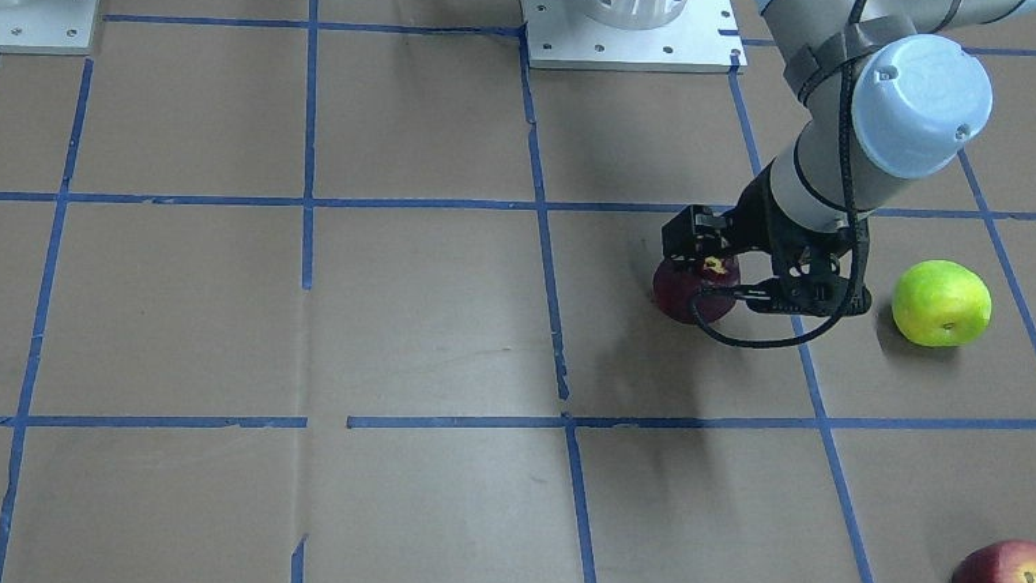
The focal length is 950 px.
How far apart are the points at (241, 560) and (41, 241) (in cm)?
37.9
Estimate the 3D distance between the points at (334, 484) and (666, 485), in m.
0.293
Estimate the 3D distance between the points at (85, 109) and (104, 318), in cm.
25.9
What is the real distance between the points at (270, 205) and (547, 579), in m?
0.449
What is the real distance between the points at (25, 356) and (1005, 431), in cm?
91.1
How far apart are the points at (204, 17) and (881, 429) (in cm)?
82.4
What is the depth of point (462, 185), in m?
0.991
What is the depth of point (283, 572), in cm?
78.6
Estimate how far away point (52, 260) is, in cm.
92.6
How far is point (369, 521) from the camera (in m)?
0.809
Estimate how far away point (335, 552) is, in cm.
79.8
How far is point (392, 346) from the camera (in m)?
0.894
